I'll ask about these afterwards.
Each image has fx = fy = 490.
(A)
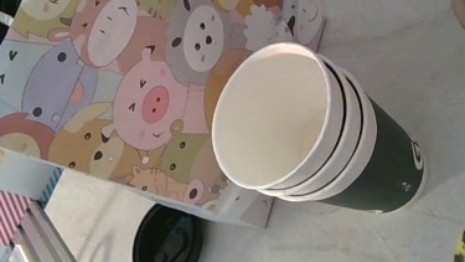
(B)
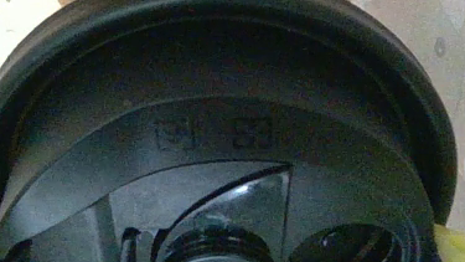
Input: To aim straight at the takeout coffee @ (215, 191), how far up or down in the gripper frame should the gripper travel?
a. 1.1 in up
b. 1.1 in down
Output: a.
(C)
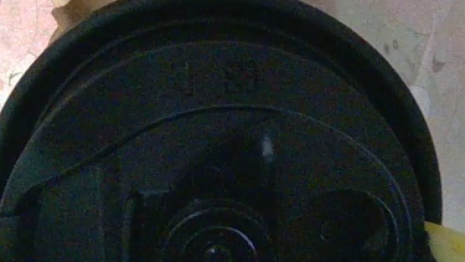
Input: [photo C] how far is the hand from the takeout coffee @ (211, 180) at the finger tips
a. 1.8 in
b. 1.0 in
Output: b.
